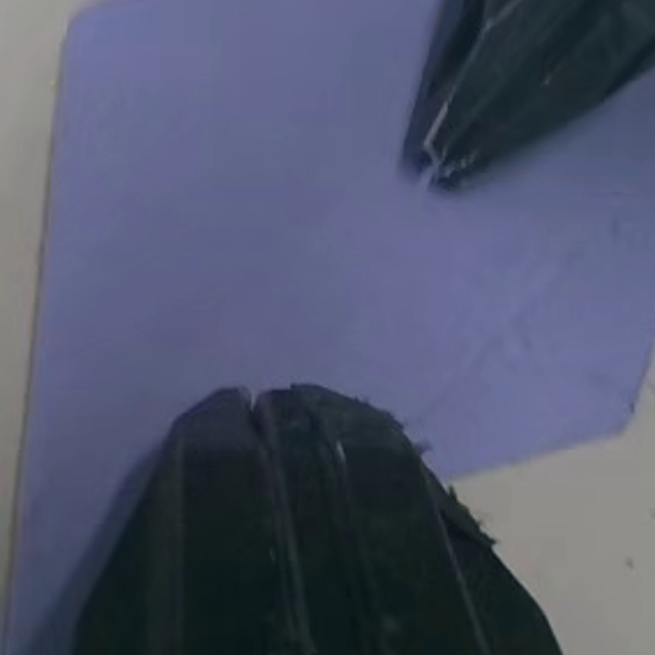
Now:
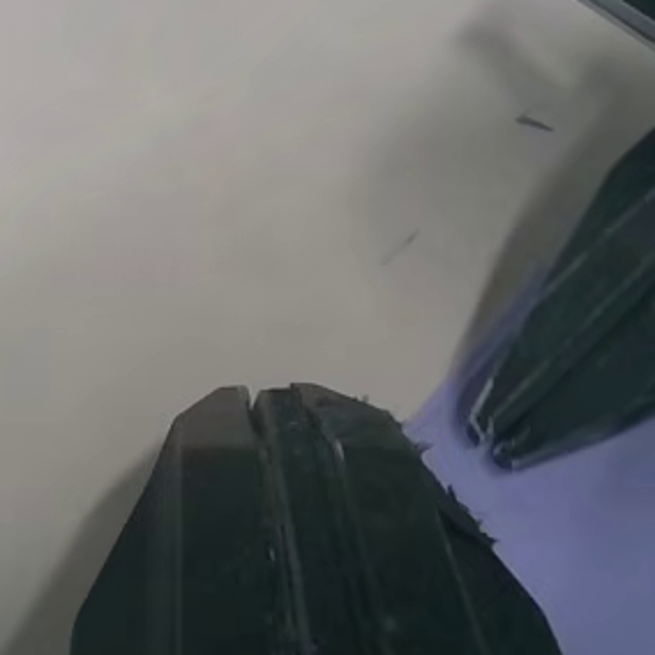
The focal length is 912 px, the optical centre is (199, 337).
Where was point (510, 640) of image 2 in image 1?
on the gripper
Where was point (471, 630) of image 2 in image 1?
on the gripper
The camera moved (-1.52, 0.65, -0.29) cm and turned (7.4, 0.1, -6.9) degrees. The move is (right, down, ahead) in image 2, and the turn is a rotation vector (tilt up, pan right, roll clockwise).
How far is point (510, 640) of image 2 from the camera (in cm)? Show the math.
Match in image 1: it moves with the camera, so can't triangulate
Depth ≈ 6.1 cm
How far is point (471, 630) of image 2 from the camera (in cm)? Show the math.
Match in image 1: it moves with the camera, so can't triangulate
Depth ≈ 6.0 cm
